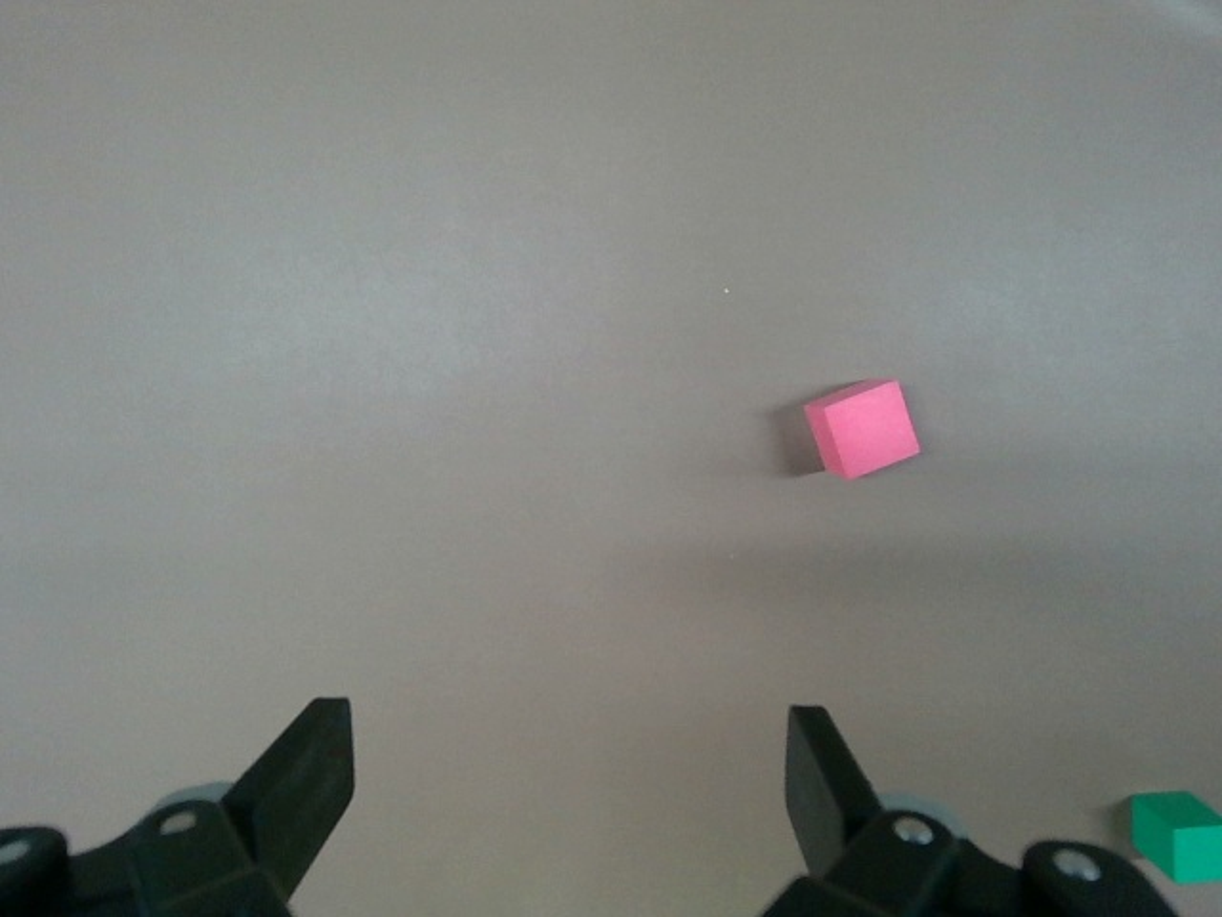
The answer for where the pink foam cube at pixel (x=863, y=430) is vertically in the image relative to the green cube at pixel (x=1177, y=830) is up.
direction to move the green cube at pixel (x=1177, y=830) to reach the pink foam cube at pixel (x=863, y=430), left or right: left
